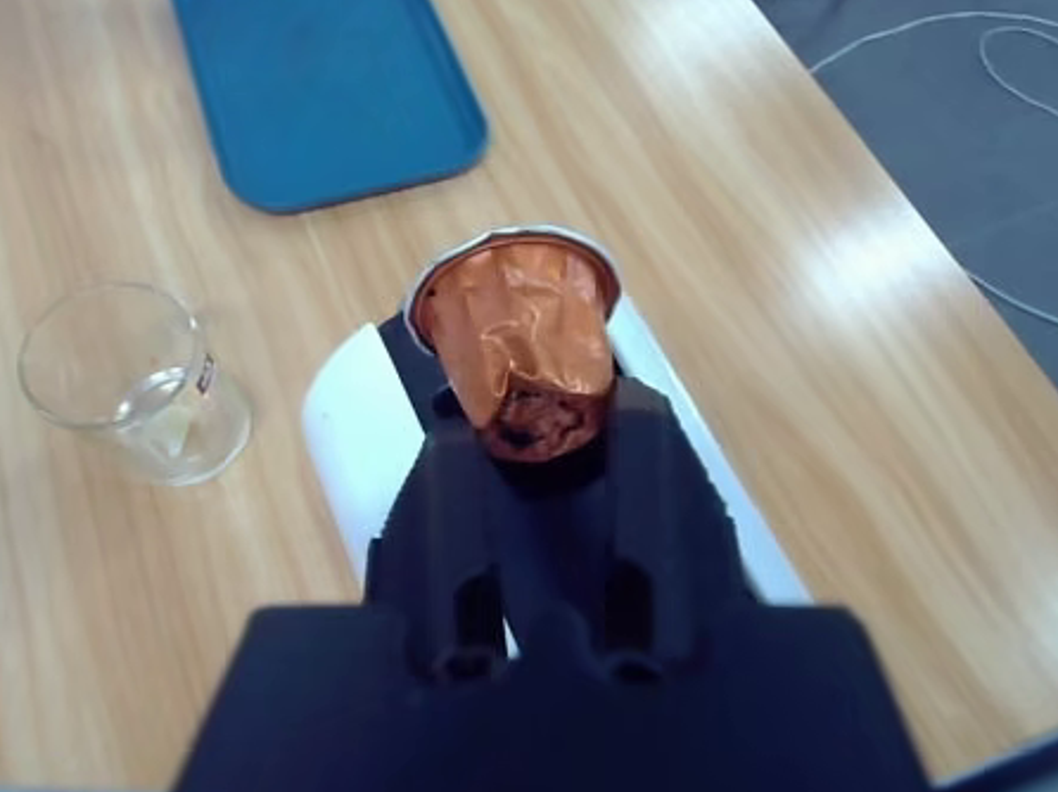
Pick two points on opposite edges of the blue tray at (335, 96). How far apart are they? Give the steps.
Real span ≈ 17.1 cm
Edges: (201, 99), (444, 32)
Span in pixels = √((444 - 201)² + (99 - 32)²) = 252 px
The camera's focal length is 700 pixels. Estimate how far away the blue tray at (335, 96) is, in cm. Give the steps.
Depth = focal length × real span / span in pixels = 700 × 17.1 / 252 = 47.5 cm
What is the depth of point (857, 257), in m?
0.47
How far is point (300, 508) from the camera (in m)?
0.36
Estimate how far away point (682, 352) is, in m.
0.43
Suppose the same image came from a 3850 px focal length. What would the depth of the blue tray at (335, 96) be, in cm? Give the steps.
Depth = focal length × real span / span in pixels = 3850 × 17.1 / 252 = 261.2 cm
